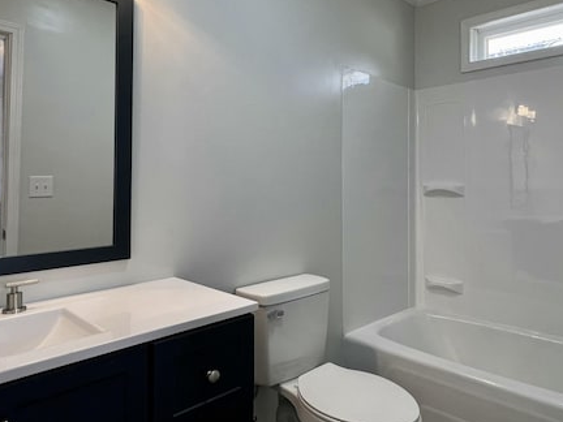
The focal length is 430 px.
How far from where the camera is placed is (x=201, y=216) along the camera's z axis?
1.79 meters

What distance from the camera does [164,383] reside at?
3.92 feet

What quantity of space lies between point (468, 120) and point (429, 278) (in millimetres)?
1094

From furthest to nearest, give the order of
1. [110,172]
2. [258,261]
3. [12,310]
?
[258,261]
[110,172]
[12,310]

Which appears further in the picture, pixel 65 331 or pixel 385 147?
pixel 385 147

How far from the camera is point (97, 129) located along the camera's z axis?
151 centimetres

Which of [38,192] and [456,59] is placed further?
[456,59]

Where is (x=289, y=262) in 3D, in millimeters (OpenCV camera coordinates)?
(48, 252, 2148)

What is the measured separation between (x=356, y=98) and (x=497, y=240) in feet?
4.08

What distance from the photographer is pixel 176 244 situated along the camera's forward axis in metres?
1.72

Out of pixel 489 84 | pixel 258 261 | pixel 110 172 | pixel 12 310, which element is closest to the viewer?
pixel 12 310

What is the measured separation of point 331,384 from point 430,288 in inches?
55.5

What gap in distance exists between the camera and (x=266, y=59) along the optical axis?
1976 mm

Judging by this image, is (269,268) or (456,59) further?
(456,59)

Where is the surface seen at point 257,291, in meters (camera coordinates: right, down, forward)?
(-0.10, 0.33, 1.84)

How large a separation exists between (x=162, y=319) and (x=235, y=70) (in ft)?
3.66

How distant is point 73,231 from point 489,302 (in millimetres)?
2344

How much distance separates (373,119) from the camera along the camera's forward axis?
258 centimetres

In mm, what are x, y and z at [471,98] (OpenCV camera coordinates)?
(1231, -730, 2620)

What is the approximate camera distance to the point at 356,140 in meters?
2.46

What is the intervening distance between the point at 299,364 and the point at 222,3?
159 centimetres

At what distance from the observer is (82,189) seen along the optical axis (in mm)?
1507

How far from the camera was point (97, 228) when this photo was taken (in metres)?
1.52
